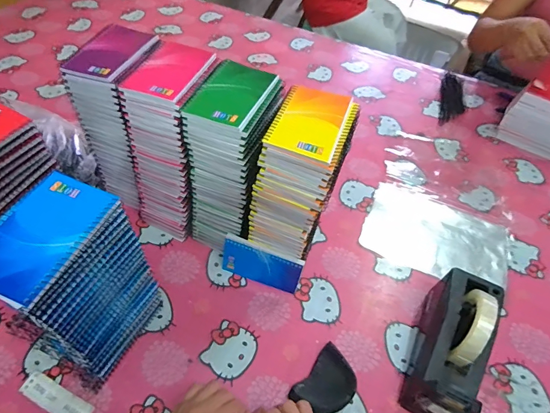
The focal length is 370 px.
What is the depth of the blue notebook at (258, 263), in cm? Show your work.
Edges: (222, 250), (299, 279)
Actual size ≈ 13.4 cm
Apparent size = √((299 - 222)² + (279 - 250)²) = 82 px
Depth = focal length · actual size / apparent size = 370 · 13.4 / 82 = 60.5 cm
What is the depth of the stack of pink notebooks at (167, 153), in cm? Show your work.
Edges: (176, 42), (145, 221)
Actual size ≈ 30.3 cm
Apparent size = √((176 - 145)² + (221 - 42)²) = 182 px
Depth = focal length · actual size / apparent size = 370 · 30.3 / 182 = 61.6 cm
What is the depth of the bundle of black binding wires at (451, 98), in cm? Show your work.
Edges: (448, 72), (446, 122)
Actual size ≈ 13.5 cm
Apparent size = √((448 - 446)² + (122 - 72)²) = 50 px
Depth = focal length · actual size / apparent size = 370 · 13.5 / 50 = 99.9 cm
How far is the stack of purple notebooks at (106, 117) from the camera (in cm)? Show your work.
Edges: (125, 27), (106, 190)
Actual size ≈ 28.3 cm
Apparent size = √((125 - 106)² + (190 - 27)²) = 164 px
Depth = focal length · actual size / apparent size = 370 · 28.3 / 164 = 63.8 cm
